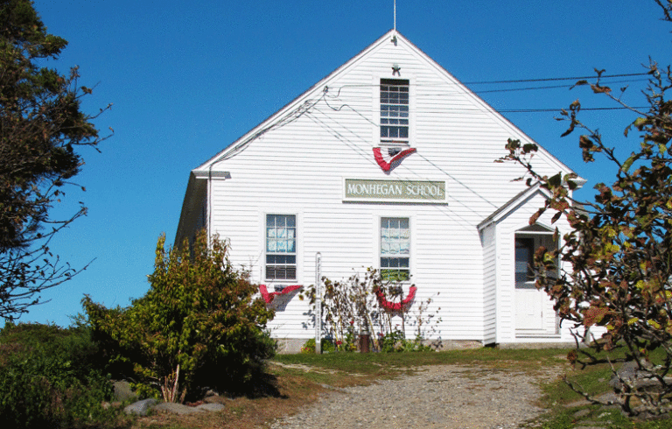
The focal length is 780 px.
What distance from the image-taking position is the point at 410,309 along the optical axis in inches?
782

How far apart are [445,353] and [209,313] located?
867 centimetres

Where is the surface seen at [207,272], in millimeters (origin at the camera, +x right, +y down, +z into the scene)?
(-1929, 876, 11742)

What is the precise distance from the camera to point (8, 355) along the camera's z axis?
12.0 meters

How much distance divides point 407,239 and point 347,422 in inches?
367

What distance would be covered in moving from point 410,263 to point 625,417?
33.2 feet

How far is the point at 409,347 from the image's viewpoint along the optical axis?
63.9 feet

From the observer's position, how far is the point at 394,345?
19.5 metres

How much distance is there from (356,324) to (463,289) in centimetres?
297

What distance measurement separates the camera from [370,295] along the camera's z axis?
773 inches

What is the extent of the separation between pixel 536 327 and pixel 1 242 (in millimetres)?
15591

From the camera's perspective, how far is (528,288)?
2042 cm

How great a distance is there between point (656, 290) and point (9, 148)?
509 cm

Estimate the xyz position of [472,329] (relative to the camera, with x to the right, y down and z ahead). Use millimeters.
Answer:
(3534, 2970, 20141)

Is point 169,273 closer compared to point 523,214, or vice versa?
point 169,273

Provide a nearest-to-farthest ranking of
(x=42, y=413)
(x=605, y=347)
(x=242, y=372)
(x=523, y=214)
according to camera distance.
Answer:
(x=605, y=347) < (x=42, y=413) < (x=242, y=372) < (x=523, y=214)

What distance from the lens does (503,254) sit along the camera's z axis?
19.4m

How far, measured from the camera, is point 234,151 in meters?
19.5

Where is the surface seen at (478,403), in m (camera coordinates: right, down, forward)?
(2.26, 3.00, 12.40)

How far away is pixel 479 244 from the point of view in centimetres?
2038

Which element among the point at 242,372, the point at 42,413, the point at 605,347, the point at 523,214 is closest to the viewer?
the point at 605,347

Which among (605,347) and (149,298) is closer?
(605,347)
